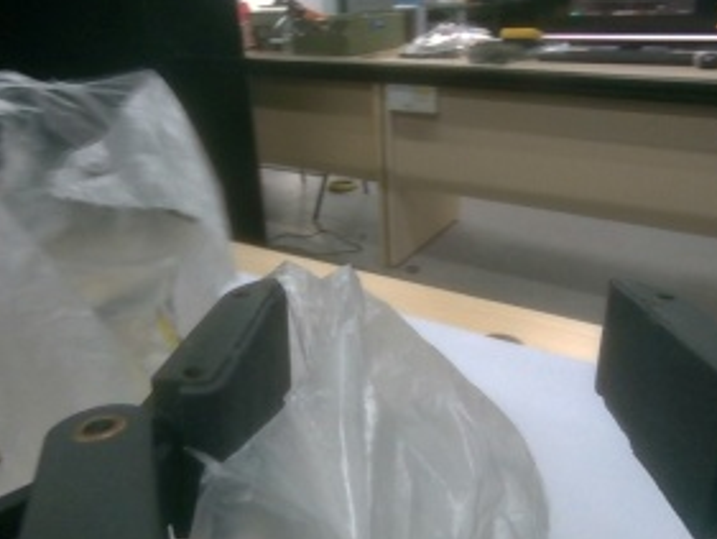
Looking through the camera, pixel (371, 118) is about 6.2 feet away.
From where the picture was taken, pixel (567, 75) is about 4.8 feet away.
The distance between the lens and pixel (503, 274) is 6.8 feet.
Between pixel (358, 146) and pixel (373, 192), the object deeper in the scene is pixel (373, 192).
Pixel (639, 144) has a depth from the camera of 4.9 feet.
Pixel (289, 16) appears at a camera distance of 7.0 feet.
